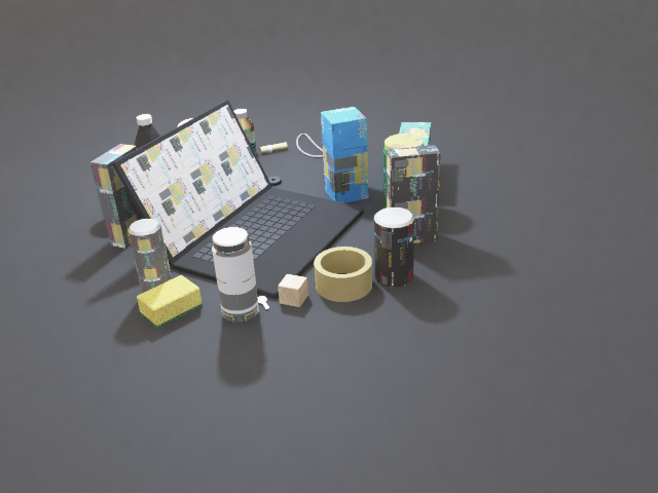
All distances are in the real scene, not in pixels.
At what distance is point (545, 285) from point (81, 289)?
2.609 ft

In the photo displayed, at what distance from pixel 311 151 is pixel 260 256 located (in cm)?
49.1

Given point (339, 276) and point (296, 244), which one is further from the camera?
point (296, 244)

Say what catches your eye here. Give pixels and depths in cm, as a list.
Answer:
- can (149, 253): 115.4 cm
- box (415, 187): 126.5 cm
- jar (235, 274): 108.8 cm

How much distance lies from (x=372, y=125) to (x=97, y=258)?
2.645 ft

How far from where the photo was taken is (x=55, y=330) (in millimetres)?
1149

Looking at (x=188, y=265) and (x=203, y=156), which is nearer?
(x=188, y=265)

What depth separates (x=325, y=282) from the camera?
1171 mm

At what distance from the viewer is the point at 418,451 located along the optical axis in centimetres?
89.8

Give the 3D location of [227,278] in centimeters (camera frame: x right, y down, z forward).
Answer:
(-15.5, 5.0, 109.3)

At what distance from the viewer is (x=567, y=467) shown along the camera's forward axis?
0.86 m

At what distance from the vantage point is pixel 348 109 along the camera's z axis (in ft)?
4.72

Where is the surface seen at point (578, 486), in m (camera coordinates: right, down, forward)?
(0.294, 0.283, 0.841)

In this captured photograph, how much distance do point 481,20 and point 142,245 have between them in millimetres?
1946

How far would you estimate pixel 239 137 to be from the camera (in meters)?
1.47

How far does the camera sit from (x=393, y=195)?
49.88 inches

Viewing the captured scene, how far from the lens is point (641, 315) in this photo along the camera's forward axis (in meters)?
1.11

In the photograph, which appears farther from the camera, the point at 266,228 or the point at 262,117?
the point at 262,117
